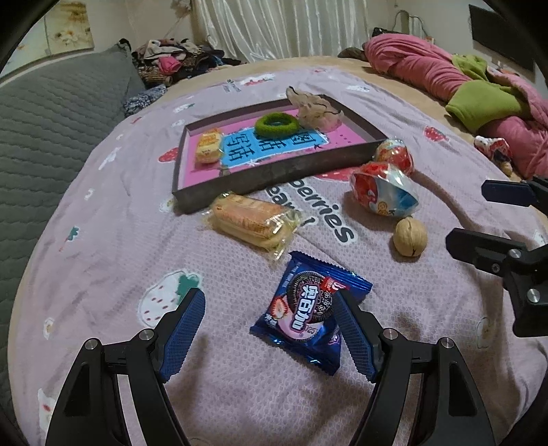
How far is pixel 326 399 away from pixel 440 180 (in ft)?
0.932

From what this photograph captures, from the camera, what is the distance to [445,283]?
0.436 feet

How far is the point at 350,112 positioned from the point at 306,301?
1.115ft

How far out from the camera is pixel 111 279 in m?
0.191

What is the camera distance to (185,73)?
1228mm

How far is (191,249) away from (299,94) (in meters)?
0.296

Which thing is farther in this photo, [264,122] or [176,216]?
[264,122]

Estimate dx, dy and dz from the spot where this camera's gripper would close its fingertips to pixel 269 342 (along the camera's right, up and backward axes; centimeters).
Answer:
(-0.1, -4.3, -0.9)

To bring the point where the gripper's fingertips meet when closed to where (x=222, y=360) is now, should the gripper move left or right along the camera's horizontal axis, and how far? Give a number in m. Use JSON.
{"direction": "left", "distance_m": 0.036}

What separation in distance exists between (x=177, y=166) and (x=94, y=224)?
0.567 feet

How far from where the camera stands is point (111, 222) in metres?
0.255

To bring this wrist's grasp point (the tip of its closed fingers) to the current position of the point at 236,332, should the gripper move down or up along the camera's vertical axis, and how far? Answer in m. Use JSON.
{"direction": "down", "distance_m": 0.039}

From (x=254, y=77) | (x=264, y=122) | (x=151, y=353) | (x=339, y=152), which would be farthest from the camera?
(x=254, y=77)

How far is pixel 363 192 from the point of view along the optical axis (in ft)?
0.585

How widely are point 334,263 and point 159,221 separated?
0.696ft

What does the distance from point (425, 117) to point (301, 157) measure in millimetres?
395

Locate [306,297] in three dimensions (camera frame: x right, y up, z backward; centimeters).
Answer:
(2.4, -4.3, -14.1)

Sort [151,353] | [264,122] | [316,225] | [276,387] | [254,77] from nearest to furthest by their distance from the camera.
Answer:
1. [151,353]
2. [276,387]
3. [316,225]
4. [264,122]
5. [254,77]

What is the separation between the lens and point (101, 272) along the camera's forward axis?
0.646 feet

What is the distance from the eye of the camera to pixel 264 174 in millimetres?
246

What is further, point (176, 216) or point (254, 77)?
point (254, 77)

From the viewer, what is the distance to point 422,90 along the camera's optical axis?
52.6 cm

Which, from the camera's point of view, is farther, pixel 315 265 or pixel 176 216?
pixel 176 216

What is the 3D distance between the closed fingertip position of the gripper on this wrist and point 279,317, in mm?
23

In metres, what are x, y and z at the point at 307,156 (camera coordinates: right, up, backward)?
(0.044, 0.094, -0.241)

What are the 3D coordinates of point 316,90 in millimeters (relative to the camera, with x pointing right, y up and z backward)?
(119, 374, -448)

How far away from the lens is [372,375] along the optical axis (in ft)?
0.194
